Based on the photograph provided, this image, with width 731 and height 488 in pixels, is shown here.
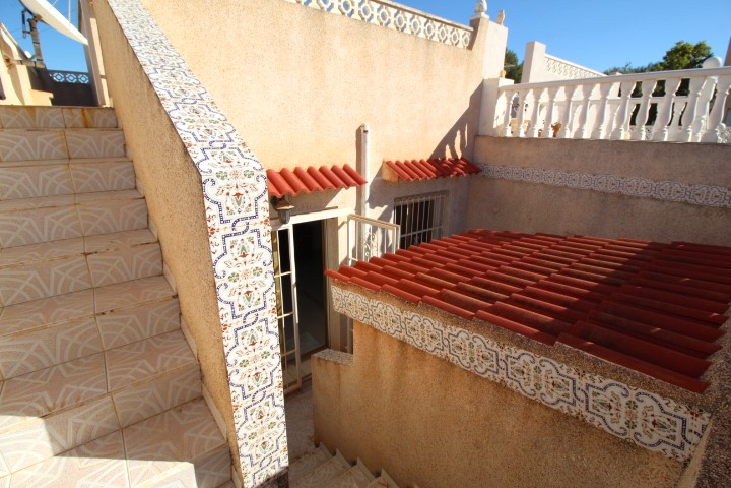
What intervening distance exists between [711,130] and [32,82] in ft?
47.5

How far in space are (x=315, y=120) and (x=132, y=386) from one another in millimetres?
3867

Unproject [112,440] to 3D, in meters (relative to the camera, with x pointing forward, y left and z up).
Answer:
(2.02, 1.48, -1.15)

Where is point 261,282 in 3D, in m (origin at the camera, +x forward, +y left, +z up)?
(1.69, 0.51, -0.19)

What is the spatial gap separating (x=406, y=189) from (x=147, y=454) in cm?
515

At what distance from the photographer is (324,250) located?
573cm

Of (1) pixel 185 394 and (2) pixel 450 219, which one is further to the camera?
(2) pixel 450 219

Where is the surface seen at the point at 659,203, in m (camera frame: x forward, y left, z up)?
(4.89, -4.16, 0.57)

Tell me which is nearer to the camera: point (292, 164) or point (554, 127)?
point (292, 164)

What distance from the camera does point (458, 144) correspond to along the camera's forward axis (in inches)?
270

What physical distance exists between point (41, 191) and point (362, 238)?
12.6ft

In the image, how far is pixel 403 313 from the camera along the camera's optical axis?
8.55ft

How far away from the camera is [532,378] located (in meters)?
1.86

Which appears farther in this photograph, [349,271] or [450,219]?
[450,219]

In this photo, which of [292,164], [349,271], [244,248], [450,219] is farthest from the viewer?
[450,219]

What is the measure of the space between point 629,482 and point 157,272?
3319mm

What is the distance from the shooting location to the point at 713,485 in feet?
3.01

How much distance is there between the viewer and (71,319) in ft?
7.34

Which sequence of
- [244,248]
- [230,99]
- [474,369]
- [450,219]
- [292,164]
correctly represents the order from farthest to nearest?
[450,219]
[292,164]
[230,99]
[474,369]
[244,248]

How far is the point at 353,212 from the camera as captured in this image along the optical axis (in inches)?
221

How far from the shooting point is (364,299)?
295 cm

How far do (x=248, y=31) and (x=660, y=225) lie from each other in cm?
609

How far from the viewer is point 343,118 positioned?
203 inches
